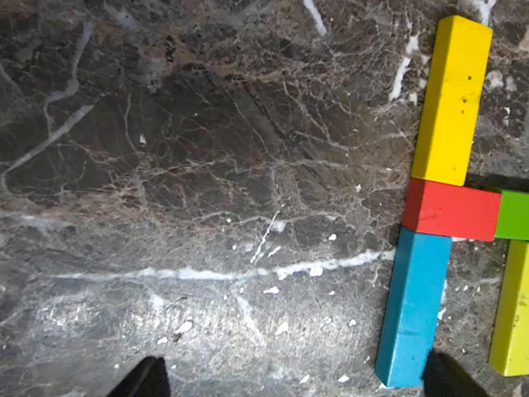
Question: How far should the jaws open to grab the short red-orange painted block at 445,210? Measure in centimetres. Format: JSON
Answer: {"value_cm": 2.9}

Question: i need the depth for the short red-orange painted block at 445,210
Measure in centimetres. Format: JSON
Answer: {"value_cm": 20.9}

